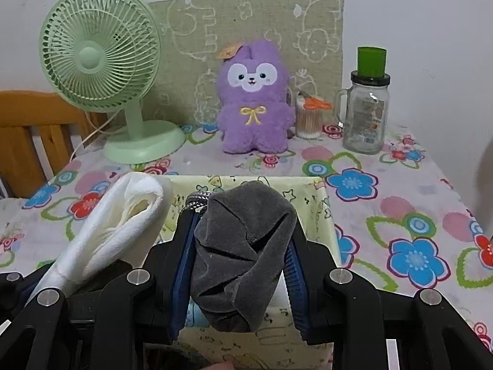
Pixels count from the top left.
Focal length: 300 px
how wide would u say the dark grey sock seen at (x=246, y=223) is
3.0 cm

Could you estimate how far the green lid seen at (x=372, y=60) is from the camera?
45.3 cm

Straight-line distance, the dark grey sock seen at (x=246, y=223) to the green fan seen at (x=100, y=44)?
41.2 cm

